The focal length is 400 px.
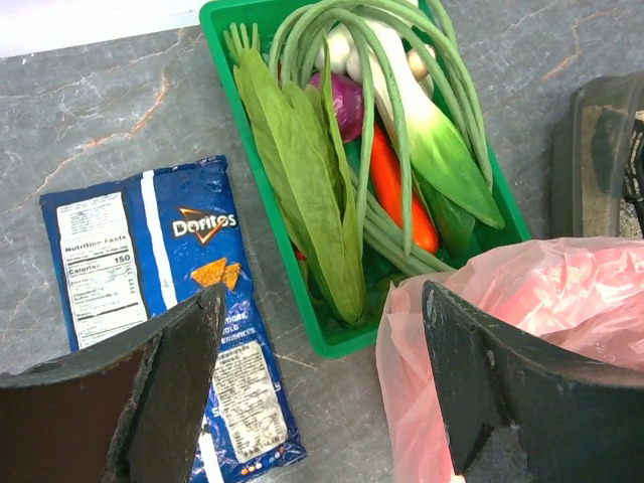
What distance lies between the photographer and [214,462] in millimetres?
342

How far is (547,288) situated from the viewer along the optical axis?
0.21 meters

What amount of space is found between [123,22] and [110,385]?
49.8 centimetres

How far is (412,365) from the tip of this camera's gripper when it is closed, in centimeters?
12.8

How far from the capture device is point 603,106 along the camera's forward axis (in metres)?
0.42

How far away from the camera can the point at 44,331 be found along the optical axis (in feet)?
1.20

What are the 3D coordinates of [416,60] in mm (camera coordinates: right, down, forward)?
(89, -184, 398)

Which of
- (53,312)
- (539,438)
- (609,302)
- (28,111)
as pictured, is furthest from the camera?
(28,111)

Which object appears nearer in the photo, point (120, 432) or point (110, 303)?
point (120, 432)

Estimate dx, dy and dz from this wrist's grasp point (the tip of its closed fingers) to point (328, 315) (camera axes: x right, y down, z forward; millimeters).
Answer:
(3, 56, 258)

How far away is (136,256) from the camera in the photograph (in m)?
0.37

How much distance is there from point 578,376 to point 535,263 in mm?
175

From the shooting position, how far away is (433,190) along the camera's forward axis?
38.5 centimetres

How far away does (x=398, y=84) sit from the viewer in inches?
14.98

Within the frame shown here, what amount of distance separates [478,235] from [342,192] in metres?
0.19

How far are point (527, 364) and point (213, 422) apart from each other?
0.33 m

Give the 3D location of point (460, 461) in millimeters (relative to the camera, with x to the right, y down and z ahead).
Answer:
(36, 60, 107)

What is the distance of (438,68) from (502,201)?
0.15 metres

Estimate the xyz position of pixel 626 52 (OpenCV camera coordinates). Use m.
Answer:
(0.427, -0.272, 0.560)

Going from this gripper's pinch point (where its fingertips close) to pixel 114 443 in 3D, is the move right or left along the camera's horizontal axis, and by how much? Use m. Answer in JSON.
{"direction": "left", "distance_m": 0.037}

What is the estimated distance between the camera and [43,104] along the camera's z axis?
1.340 ft

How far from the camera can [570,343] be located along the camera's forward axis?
8.17 inches

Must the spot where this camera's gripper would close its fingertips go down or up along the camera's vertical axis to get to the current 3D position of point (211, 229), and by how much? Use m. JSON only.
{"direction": "up", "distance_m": 0.031}

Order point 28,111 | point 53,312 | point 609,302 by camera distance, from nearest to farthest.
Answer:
point 609,302 < point 53,312 < point 28,111

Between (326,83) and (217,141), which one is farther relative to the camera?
(217,141)

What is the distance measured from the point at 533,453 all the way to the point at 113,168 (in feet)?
1.44
